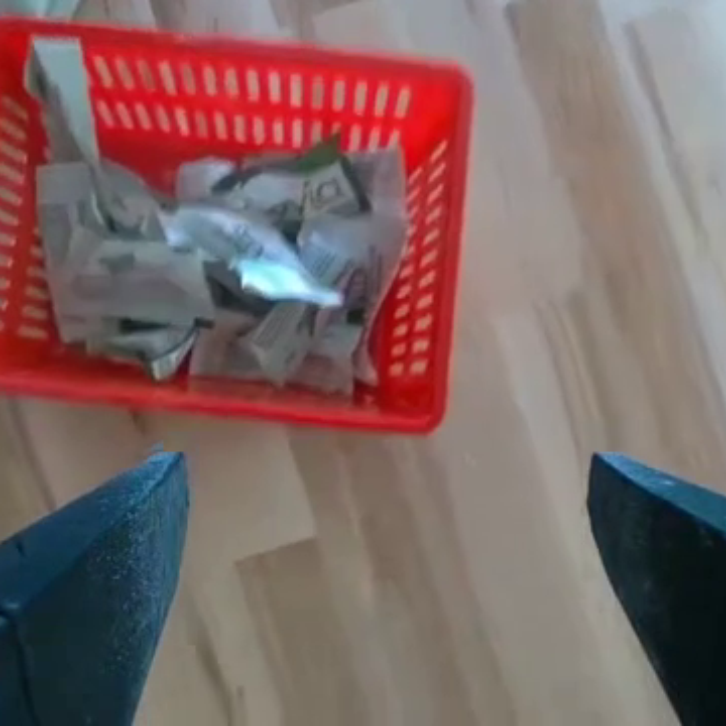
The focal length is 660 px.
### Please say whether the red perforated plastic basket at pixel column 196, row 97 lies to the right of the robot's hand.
no

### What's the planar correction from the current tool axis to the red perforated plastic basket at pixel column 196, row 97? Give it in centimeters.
5.8 centimeters to the left; 6.3 centimeters up

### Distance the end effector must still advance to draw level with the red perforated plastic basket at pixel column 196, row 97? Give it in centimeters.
approx. 14.5 centimeters

